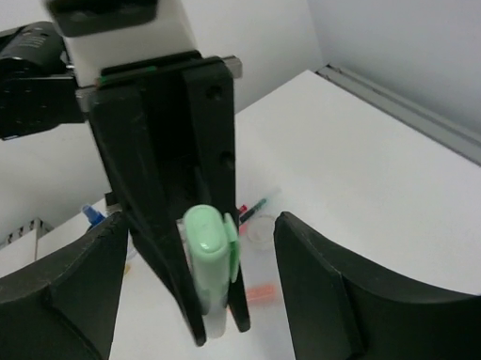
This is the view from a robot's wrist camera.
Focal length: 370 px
### Work out how far the gripper fingertips are from the green marker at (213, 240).
20 mm

